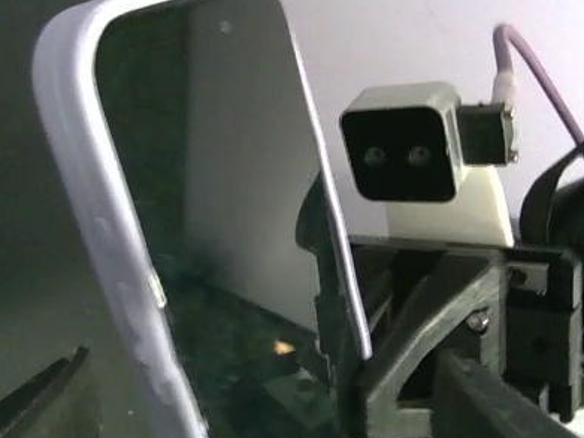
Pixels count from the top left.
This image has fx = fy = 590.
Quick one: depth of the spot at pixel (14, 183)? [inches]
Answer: Roughly 12.0 in.
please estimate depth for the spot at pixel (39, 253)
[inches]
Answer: Roughly 12.1 in.
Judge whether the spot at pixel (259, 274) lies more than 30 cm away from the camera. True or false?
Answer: False.
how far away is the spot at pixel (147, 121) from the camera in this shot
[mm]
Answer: Roughly 97 mm.
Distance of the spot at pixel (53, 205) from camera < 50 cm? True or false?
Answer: True.
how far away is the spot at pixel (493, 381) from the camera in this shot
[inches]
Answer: Roughly 3.3 in.
